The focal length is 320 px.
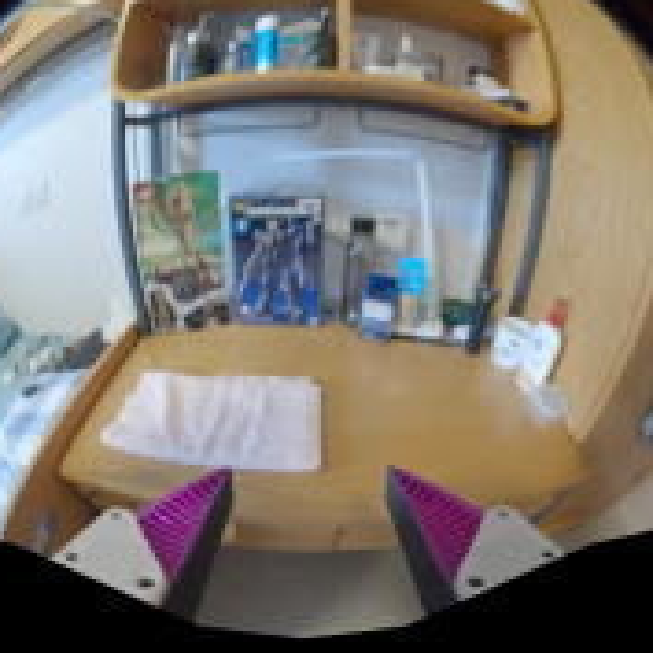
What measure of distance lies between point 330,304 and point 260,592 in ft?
3.357

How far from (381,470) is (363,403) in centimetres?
14.1

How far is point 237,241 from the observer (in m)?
0.645

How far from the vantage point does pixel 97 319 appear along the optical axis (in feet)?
3.036

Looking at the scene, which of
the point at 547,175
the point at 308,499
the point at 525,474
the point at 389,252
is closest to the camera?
the point at 308,499

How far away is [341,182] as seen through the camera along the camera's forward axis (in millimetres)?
759

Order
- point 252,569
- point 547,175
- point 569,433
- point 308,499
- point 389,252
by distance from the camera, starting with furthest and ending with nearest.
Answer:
point 252,569 > point 389,252 > point 547,175 > point 569,433 > point 308,499

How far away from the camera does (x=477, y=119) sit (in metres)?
0.542

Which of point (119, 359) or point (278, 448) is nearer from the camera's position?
point (278, 448)

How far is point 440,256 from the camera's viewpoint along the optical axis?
85.3 cm

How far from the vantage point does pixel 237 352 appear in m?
0.668

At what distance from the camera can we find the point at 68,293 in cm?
86.7

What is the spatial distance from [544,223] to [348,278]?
0.483m

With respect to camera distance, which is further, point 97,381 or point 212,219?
point 212,219

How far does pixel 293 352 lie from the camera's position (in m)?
0.679

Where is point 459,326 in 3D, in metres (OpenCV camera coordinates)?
(0.337, -0.004, 0.770)

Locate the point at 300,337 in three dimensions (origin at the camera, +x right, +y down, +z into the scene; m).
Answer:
(-0.058, 0.024, 0.727)

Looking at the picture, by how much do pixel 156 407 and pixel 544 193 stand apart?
882 millimetres

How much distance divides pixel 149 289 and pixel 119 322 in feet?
0.920

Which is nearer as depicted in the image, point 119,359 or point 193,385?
point 193,385

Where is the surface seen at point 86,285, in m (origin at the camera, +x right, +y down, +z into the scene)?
(-0.801, -0.152, 0.862)

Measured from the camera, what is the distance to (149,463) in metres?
0.403

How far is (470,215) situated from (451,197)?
0.249 ft
